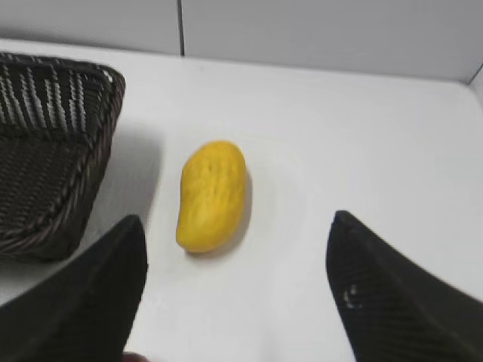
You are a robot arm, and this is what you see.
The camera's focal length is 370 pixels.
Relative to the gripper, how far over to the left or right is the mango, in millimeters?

19 to the left

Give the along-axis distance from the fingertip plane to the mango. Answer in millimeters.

178

